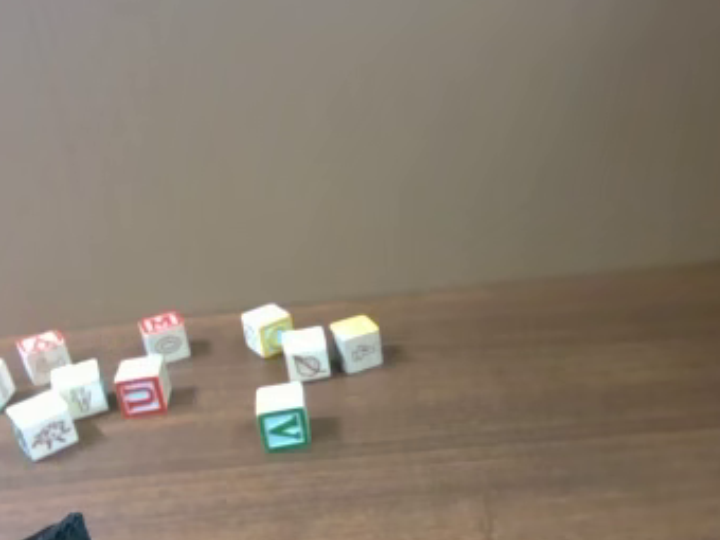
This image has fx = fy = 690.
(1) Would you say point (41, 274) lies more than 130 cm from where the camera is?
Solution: no
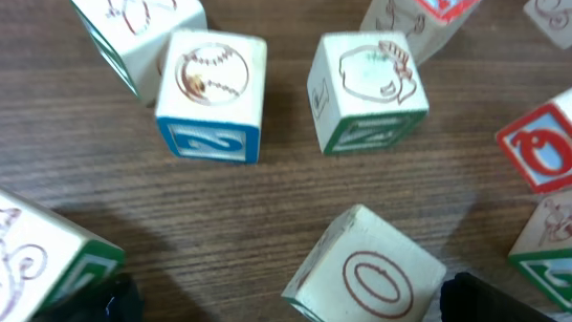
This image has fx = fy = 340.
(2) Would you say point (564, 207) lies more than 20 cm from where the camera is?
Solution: no
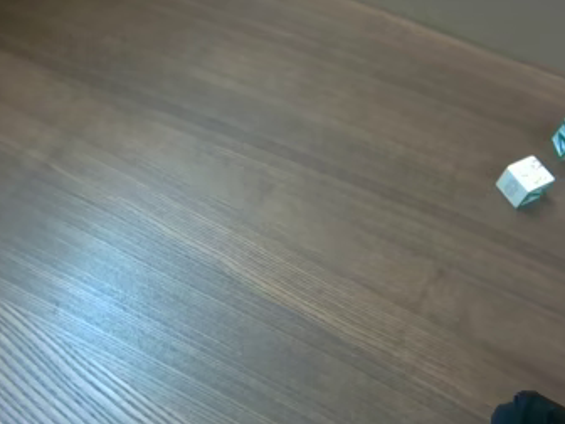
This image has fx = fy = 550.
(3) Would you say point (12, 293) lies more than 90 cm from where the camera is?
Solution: no
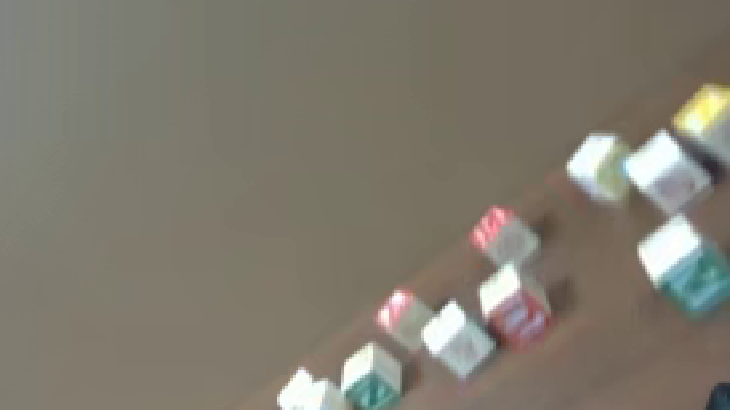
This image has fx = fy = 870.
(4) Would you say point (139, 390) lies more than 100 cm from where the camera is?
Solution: no
